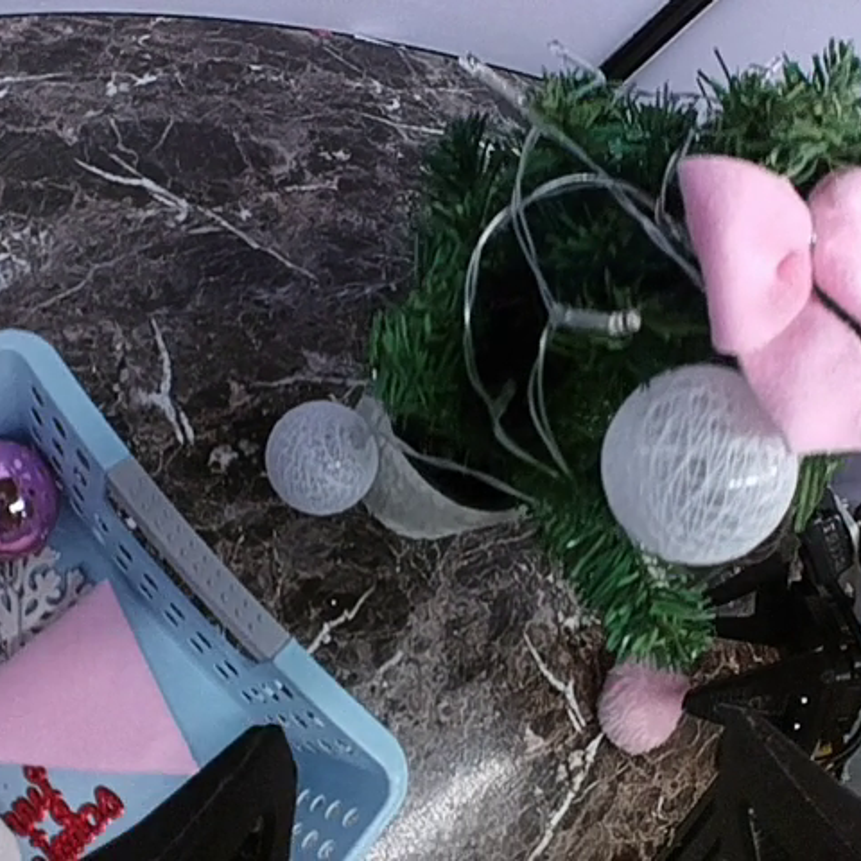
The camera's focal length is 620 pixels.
Which side of the image is free of the pompom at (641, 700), left or right?
A: right
B: left
B: left
Suppose another picture is butted against this photo's left edge. Is the pompom nearer that shared border than the opposite edge?
A: yes
B: no
B: no
If pixels are streamed from the bottom row upward, does the silver ball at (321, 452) arrive after the pompom?
A: yes
B: no
A: yes
